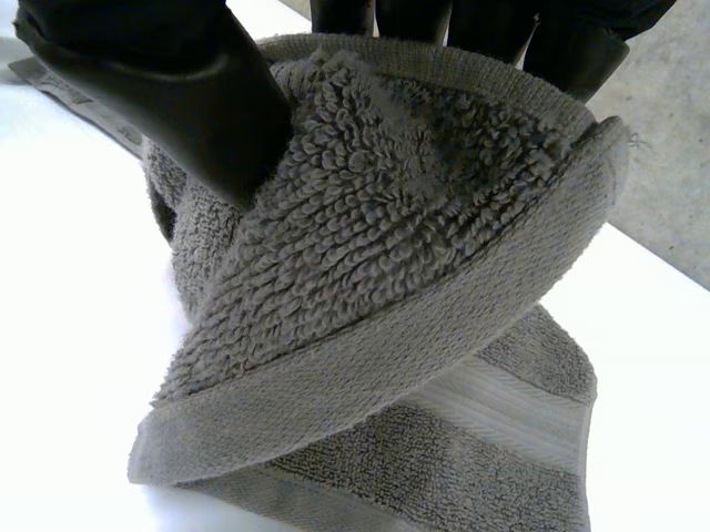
depth at the surface at <665, 88> (cm): 52.7
estimated 3D distance, the surface at <635, 328> to the surface at <657, 276> (cm): 14.4
the surface at <657, 276> camera depth (cm): 54.2
camera-to-surface at <635, 328> distance (cm): 44.4
the surface at <687, 344> z distance from camera (cm): 45.3
